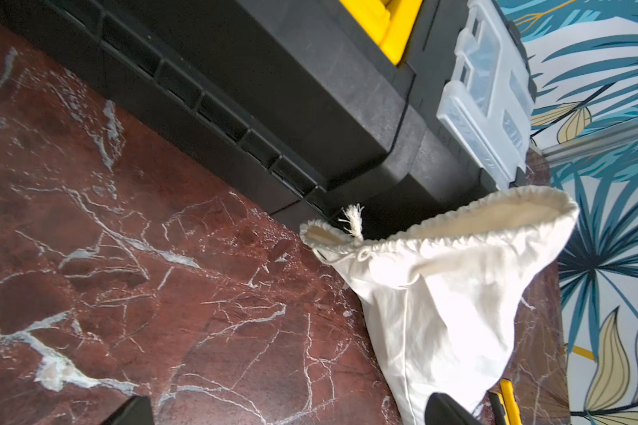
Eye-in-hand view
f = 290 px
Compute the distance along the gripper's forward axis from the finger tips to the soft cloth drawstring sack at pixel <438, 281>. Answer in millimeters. 104 mm
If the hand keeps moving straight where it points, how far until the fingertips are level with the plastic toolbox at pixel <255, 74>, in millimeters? 112 mm
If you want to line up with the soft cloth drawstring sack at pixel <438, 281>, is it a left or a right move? right
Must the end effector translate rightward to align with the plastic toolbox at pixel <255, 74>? no
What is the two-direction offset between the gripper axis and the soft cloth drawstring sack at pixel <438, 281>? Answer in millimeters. 104 mm to the right / 23 mm down
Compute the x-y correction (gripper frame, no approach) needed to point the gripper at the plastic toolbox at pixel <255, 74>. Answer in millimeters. 17 mm to the left / 94 mm up
